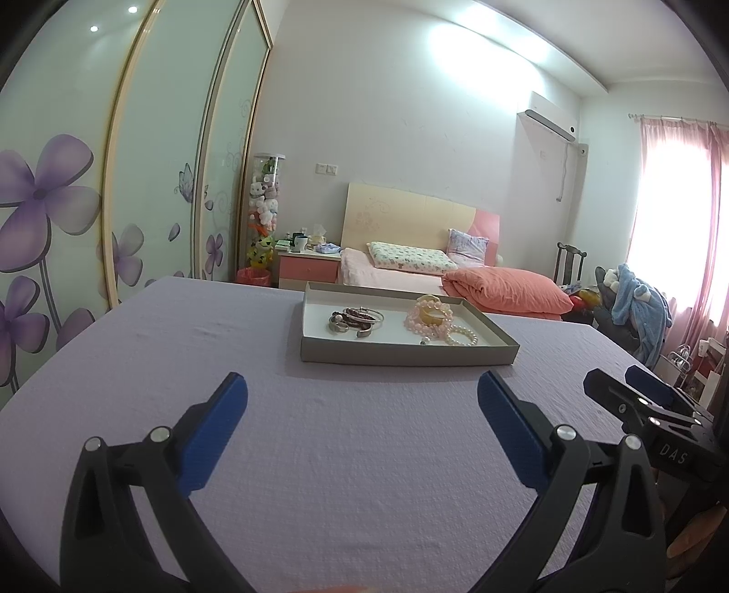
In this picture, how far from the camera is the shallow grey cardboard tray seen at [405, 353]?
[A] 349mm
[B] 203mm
[A] 349mm

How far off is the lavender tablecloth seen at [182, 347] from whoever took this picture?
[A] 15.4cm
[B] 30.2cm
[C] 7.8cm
[B] 30.2cm

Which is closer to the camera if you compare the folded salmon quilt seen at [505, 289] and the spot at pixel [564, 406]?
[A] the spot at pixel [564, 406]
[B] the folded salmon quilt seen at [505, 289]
[A] the spot at pixel [564, 406]

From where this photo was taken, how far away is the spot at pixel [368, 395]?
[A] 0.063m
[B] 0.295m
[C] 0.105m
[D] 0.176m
[B] 0.295m

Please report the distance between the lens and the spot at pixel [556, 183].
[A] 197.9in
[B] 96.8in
[B] 96.8in

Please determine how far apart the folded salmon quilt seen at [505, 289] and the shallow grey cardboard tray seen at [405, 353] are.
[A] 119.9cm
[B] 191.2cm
[A] 119.9cm

